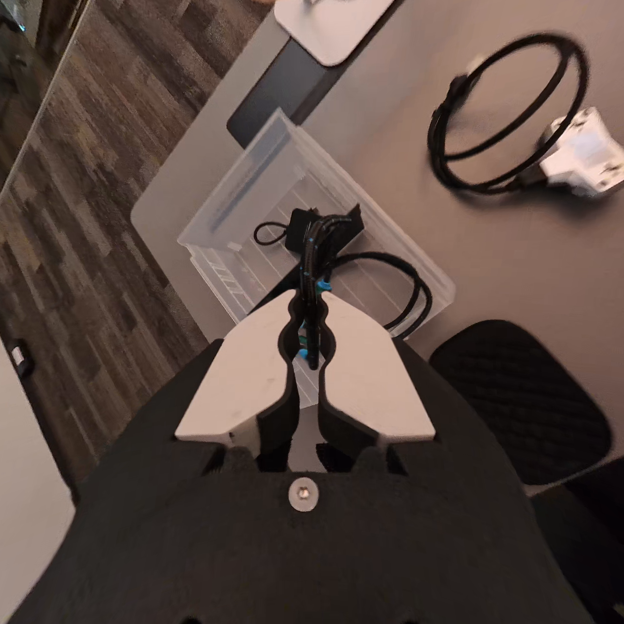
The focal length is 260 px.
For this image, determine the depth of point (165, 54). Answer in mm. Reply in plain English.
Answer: From the lens, point (165, 54) is about 1453 mm away.
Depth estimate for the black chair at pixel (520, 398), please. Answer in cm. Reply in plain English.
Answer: The z-distance from the camera to the black chair at pixel (520, 398) is 29.7 cm.
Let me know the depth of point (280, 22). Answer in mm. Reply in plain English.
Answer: Seen from the camera, point (280, 22) lies at a depth of 405 mm.
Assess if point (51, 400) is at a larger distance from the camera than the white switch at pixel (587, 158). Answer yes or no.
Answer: Yes
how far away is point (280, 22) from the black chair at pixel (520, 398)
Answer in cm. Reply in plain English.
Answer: The distance of the black chair at pixel (520, 398) from point (280, 22) is about 62.6 cm.
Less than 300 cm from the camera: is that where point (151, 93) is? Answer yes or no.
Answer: Yes
